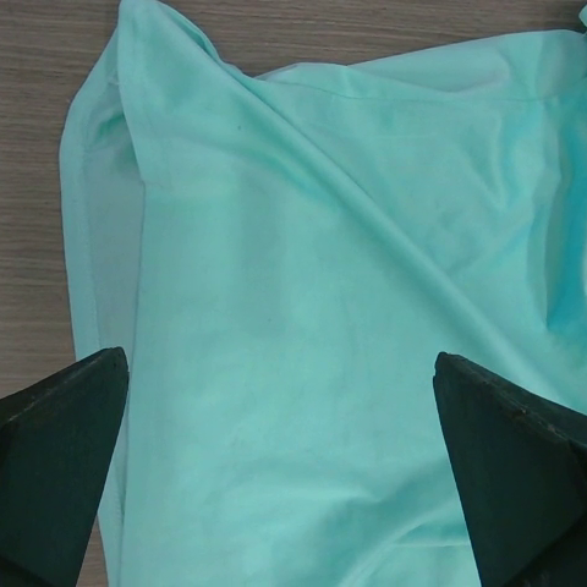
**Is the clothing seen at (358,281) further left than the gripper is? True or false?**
False

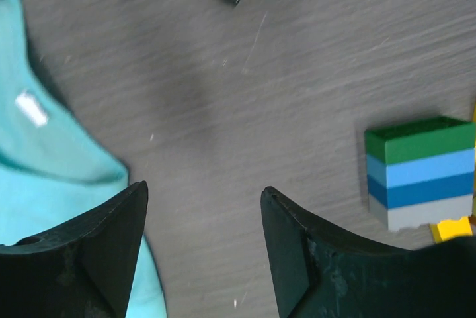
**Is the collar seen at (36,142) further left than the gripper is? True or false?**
True

